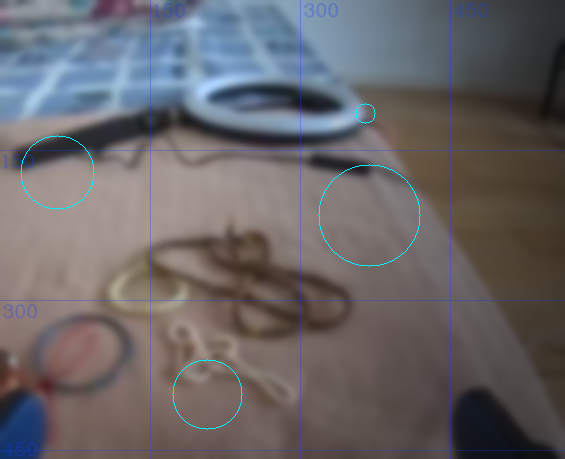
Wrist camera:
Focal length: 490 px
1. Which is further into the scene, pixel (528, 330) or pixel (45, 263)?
Pixel (528, 330)
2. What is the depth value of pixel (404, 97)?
1749 mm
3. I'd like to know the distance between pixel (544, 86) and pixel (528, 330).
1576 mm
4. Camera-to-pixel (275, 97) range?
766 mm
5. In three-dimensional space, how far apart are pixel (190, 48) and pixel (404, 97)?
1000 mm
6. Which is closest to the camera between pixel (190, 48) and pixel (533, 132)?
Pixel (190, 48)
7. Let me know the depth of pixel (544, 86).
1914 mm
